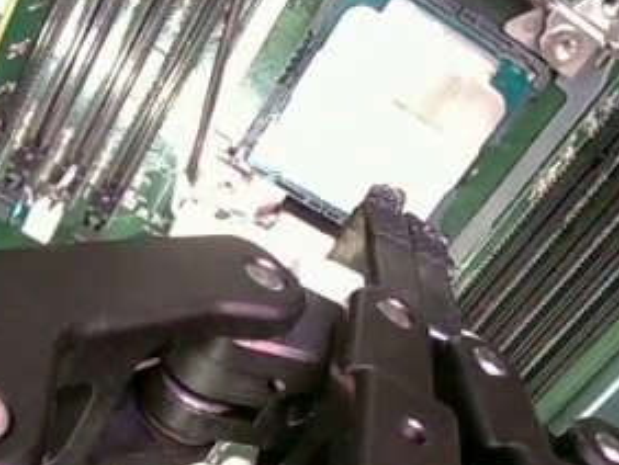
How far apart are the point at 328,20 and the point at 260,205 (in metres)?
0.05

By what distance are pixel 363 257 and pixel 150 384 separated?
1.99 inches

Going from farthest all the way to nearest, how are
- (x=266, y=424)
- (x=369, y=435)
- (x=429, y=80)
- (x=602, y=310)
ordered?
(x=602, y=310) → (x=429, y=80) → (x=266, y=424) → (x=369, y=435)

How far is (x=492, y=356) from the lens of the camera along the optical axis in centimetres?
12.6

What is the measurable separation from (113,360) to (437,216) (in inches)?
5.22

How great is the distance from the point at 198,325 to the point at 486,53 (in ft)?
0.39

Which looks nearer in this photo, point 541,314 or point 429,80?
point 429,80

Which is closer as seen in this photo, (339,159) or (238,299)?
(238,299)

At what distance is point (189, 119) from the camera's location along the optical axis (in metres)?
0.21

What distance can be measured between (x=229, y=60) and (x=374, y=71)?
34mm

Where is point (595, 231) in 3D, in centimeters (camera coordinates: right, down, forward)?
(7.1, 0.0, 21.7)

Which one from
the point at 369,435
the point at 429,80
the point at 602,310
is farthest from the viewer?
the point at 602,310

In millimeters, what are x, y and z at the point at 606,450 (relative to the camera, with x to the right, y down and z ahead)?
(40, 29, 114)

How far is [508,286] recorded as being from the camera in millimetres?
227

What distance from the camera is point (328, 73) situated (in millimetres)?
197

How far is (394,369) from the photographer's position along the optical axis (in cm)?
10.5

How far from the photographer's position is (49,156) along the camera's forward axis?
0.21 meters

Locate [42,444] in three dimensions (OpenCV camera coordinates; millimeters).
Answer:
(-23, 18, 72)

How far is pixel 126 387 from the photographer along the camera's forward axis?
108mm

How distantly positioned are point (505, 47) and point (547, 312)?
0.07 metres

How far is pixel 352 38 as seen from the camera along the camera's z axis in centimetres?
19.3

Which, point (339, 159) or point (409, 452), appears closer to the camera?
point (409, 452)

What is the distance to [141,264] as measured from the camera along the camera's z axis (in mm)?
103
